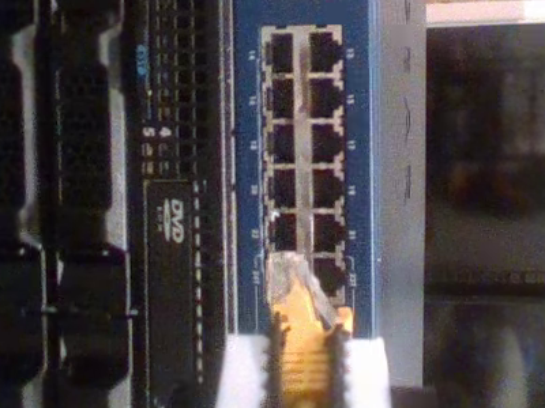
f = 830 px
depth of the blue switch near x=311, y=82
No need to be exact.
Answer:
The depth is 26 cm.
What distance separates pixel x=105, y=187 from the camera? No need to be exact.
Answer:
Estimated at 26 cm.
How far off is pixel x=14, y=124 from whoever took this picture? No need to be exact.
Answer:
Approximately 26 cm.
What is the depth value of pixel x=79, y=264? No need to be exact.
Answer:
It's roughly 27 cm from the lens.
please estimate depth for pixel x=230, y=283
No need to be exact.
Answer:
Looks like 27 cm.
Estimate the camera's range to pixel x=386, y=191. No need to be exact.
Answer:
About 28 cm.
